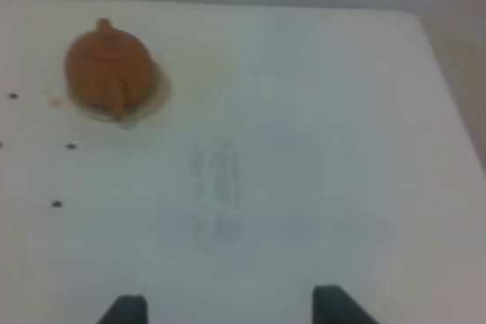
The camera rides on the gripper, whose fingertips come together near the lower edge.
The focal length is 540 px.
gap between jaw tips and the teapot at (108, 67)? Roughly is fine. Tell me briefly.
approx 0.44 meters
